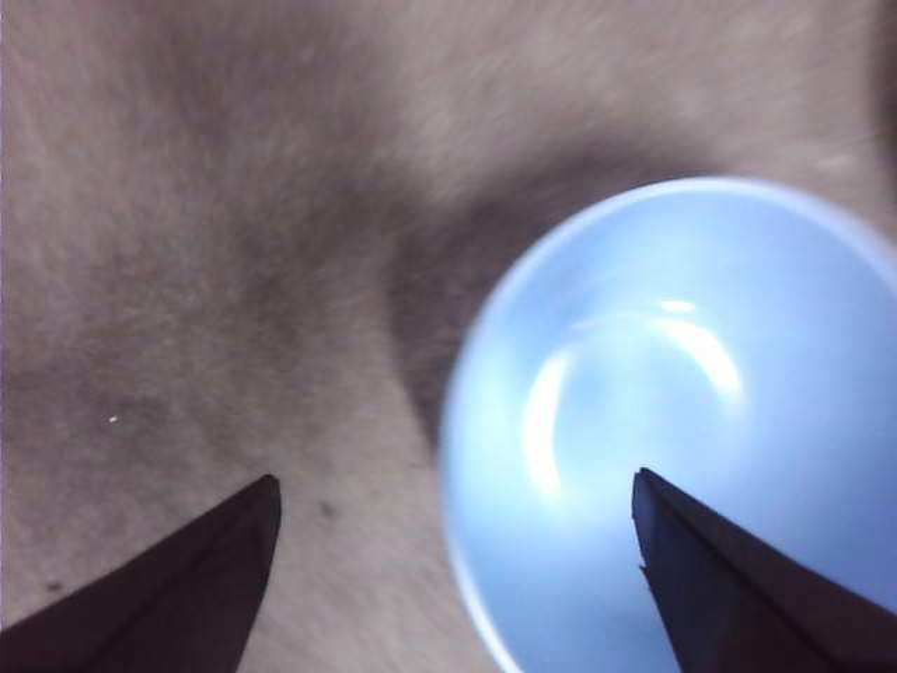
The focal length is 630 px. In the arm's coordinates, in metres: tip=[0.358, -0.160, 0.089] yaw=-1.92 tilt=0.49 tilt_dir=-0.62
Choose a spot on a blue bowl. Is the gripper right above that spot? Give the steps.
Blue bowl: pixel (673, 421)
Where the gripper would land: (453, 481)
Offset right in the image ≈ 0.070 m
Offset up in the image ≈ 0.013 m
Image right, in the arm's axes = (cos(yaw), sin(yaw)) = (cos(-1.92), sin(-1.92)) = (-0.342, -0.940)
Image up, in the arm's axes = (-sin(yaw), cos(yaw)) = (0.940, -0.342)
Move = offset right × image right + offset up × image up = 0.070 × (-0.342, -0.940) + 0.013 × (0.940, -0.342) = (-0.012, -0.070) m
New position = tip + move = (0.358, -0.160) + (-0.012, -0.070) = (0.346, -0.230) m
Distance to move = √((-0.012)² + (-0.070)²) = 0.071 m
Lined up (within 0.02 m)? 0.071 ≥ 0.02, so no
